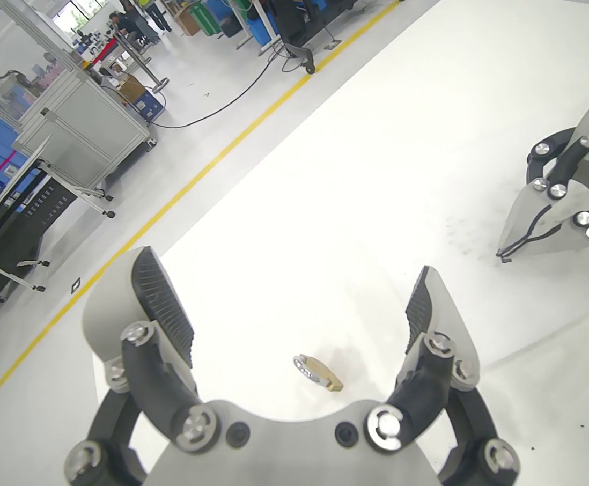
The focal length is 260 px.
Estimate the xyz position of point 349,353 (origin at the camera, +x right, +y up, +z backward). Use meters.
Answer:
(0.058, -0.116, -0.262)

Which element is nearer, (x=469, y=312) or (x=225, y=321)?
(x=469, y=312)

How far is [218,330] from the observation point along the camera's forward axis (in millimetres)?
347

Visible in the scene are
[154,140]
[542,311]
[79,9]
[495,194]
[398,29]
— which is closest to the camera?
[542,311]

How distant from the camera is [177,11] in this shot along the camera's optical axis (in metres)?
4.987

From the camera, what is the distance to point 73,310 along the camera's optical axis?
194.0 cm

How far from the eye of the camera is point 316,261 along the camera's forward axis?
332 millimetres

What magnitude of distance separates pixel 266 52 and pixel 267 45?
0.071m

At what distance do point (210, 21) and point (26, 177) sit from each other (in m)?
3.565

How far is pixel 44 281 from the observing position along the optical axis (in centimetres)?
246.0

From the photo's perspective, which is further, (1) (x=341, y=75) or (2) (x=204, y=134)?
(2) (x=204, y=134)

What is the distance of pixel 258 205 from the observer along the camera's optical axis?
43.4cm

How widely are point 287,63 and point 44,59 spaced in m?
2.145

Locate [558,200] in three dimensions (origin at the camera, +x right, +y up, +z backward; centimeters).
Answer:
(16.9, 2.8, -15.3)

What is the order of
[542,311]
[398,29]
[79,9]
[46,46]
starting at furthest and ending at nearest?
[79,9] → [46,46] → [398,29] → [542,311]

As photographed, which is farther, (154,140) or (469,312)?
(154,140)

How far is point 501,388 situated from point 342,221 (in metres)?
0.238

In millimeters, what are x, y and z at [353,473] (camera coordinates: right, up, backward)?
(13, -50, -51)

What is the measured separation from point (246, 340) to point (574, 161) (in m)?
0.346

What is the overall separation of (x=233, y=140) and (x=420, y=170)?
1.961m

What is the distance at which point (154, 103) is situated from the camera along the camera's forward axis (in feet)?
10.435

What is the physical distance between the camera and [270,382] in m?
0.283

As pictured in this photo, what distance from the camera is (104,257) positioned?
2.105 metres
